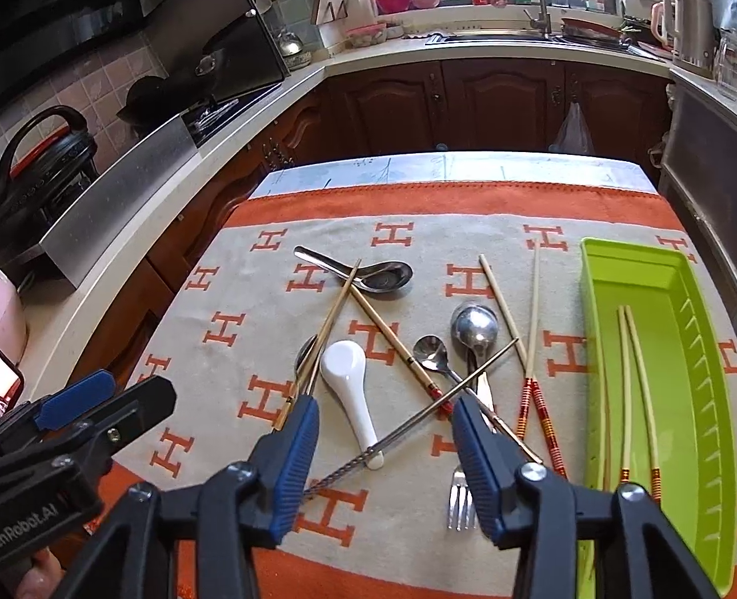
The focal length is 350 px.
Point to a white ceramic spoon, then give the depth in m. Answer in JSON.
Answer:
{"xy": [349, 383], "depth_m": 0.267}

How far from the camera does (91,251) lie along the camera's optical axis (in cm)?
37.9

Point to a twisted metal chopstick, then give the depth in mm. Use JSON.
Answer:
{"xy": [418, 416], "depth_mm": 244}

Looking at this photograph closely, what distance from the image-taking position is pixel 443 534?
0.621ft

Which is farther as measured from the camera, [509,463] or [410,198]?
[410,198]

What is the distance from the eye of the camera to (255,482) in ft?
0.24

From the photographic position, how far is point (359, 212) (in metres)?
0.45

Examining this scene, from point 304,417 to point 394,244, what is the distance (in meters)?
0.30

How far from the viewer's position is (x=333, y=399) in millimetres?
281

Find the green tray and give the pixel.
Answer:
[710, 376]

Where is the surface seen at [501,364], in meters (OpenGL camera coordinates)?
(0.107, -0.052, -0.264)

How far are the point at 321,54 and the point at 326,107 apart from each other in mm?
271

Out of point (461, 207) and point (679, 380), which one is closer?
point (679, 380)

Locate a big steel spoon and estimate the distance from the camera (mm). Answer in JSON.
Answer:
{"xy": [377, 274], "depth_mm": 355}

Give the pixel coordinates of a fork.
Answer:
[463,502]

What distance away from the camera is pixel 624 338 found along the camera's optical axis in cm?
23.6

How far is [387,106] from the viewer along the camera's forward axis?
0.97 meters

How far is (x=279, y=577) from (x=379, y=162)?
0.56 metres

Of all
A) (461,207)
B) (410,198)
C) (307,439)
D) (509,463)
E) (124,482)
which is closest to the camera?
(509,463)

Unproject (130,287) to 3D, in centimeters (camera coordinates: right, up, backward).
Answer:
(-34.3, 2.0, -41.9)

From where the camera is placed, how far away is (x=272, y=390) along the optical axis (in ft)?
0.98

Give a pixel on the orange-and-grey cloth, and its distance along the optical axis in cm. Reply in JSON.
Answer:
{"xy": [498, 204], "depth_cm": 39.7}

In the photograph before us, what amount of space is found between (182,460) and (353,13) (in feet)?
4.96
